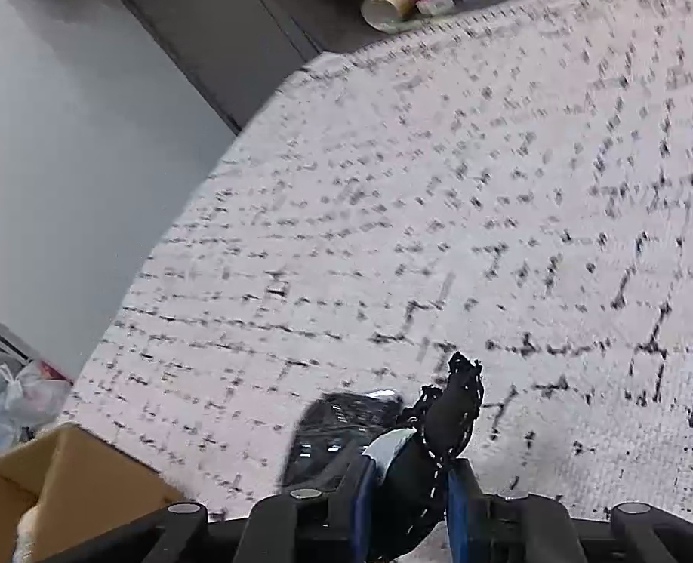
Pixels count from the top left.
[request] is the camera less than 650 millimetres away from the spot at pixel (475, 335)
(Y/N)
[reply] Y
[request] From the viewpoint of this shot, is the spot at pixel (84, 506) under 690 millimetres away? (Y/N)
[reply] Y
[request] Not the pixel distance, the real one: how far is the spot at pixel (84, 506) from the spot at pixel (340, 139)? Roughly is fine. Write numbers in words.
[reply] three hundred ninety-one millimetres
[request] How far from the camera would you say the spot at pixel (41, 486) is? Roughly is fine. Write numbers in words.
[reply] three hundred sixty-six millimetres
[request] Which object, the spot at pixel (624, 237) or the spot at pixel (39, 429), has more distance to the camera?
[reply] the spot at pixel (39, 429)
